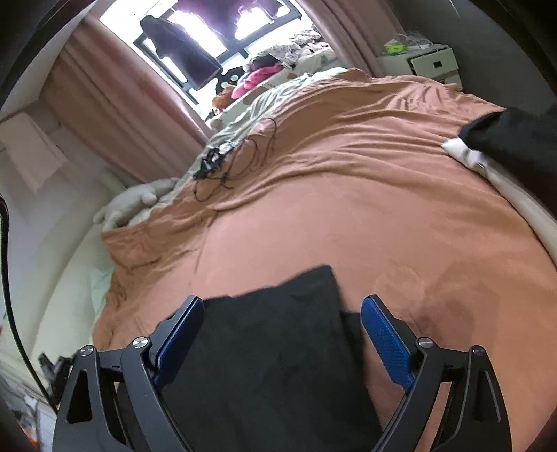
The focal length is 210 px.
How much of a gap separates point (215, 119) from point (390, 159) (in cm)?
148.7

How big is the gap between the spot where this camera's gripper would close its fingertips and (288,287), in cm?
16.3

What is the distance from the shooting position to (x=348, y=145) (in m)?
0.43

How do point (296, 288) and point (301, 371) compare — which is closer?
point (301, 371)

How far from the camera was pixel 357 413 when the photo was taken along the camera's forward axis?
5.36 inches

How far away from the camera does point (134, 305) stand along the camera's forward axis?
0.69m

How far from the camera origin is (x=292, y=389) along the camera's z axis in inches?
7.41

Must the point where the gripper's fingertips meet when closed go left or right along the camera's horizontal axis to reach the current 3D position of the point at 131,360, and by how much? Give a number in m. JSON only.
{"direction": "left", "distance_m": 0.058}

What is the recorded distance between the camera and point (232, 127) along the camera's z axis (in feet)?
3.67

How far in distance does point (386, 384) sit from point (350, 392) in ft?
0.12

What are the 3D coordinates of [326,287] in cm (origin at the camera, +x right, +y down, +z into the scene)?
(5.5, 5.8, 25.0)

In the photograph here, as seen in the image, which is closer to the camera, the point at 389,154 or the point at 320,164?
the point at 389,154

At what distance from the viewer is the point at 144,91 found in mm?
1042

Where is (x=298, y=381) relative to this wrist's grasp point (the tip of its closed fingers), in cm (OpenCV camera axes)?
(1.7, 11.5, 6.2)

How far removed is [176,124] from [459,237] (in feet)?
5.57

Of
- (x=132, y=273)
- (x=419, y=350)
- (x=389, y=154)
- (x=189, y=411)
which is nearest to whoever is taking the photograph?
(x=419, y=350)

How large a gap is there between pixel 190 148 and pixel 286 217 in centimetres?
140.6

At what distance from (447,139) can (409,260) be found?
0.807ft

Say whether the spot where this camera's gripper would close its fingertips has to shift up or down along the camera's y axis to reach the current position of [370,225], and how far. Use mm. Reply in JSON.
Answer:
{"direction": "up", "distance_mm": 55}

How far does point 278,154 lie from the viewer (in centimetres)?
62.9

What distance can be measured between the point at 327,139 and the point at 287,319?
46.5 centimetres

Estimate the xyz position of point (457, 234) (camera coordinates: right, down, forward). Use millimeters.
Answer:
(200, -5, 182)

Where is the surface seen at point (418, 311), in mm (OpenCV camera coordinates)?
(138, 72, 173)

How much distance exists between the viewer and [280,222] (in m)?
0.42

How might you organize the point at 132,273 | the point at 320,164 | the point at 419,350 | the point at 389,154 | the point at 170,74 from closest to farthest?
the point at 419,350
the point at 389,154
the point at 320,164
the point at 132,273
the point at 170,74

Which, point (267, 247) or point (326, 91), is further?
point (326, 91)

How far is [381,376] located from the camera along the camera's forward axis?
15.7 centimetres
